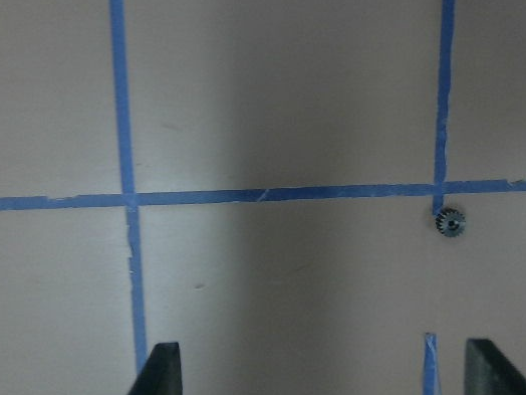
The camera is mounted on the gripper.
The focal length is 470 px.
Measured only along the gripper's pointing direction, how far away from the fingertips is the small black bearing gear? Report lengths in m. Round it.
0.20 m.
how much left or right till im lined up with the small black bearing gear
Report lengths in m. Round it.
Right: 0.11 m.
